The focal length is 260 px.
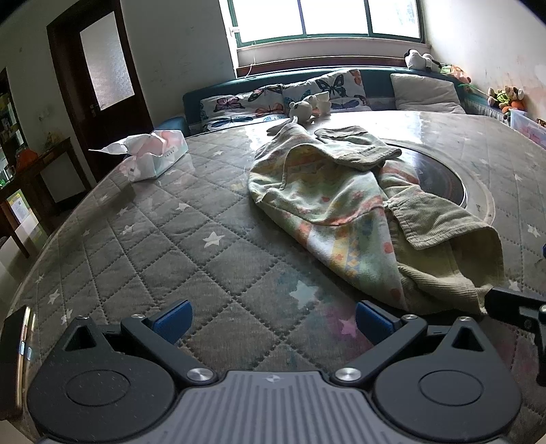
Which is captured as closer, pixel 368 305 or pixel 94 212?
pixel 368 305

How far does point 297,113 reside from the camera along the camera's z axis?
51.5 cm

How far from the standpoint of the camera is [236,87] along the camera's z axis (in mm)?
1572

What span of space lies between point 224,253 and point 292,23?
2.73 meters

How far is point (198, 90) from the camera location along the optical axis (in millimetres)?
1576

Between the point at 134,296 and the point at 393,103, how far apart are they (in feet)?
6.64

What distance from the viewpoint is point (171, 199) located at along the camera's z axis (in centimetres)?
34.8

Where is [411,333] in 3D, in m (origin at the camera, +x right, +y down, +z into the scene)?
(0.050, 0.034, 0.078)

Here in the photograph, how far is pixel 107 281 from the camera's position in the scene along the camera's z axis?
0.24m

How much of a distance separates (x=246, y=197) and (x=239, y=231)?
66 millimetres

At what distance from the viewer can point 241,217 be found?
0.933 ft

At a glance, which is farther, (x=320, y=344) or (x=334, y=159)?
(x=334, y=159)

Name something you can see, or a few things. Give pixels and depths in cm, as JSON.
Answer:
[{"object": "tissue box", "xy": [154, 154], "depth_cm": 42.3}, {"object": "quilted star-patterned table cover", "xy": [171, 246], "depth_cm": 26.5}, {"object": "small plush toy", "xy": [304, 109], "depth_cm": 51.4}]

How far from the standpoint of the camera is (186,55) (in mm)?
1465

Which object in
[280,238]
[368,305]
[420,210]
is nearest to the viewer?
[368,305]

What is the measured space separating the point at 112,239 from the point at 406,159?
1.484 ft

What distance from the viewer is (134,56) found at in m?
1.40

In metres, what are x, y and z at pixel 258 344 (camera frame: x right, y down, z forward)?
(-0.011, 0.072, 0.165)
